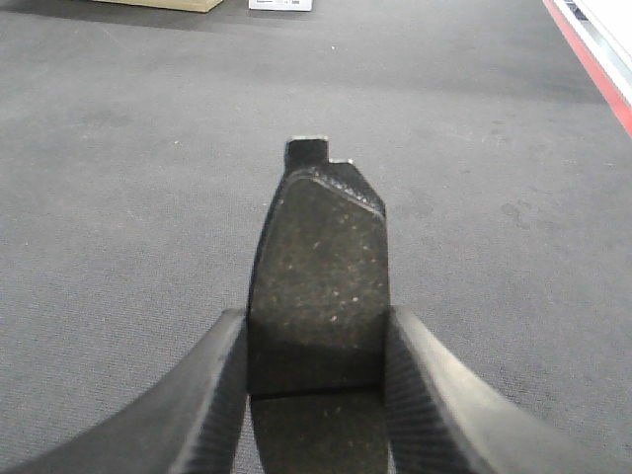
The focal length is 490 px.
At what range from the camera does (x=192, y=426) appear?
0.239 ft

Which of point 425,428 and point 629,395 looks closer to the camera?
point 425,428

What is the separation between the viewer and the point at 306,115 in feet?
2.316

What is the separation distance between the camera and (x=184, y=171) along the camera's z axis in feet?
1.921

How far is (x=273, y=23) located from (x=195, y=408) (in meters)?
1.043

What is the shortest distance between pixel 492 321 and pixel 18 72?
0.801m

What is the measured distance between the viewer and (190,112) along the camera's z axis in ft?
2.311

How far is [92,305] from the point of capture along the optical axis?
1.390 ft

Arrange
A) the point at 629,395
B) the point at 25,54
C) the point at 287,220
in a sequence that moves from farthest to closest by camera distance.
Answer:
1. the point at 25,54
2. the point at 629,395
3. the point at 287,220

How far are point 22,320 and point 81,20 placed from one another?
807mm

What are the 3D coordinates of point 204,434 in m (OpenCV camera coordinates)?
(-0.017, 0.033, 0.075)

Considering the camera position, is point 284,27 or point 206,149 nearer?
point 206,149

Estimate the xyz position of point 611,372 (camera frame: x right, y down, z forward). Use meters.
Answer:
(0.230, 0.118, 0.382)

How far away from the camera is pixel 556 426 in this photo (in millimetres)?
347

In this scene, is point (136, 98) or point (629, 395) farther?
point (136, 98)

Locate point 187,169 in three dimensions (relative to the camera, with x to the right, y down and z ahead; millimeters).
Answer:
(-154, -62, 589)

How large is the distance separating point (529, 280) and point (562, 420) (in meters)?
0.138

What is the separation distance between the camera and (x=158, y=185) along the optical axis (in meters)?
0.561

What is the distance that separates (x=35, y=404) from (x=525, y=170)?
1.836 feet

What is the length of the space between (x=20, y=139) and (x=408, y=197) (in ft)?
1.630

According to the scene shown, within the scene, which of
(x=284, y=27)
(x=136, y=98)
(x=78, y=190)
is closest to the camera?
(x=78, y=190)

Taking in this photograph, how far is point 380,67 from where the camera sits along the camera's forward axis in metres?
0.850

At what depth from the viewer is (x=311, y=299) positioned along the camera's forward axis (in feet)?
0.395
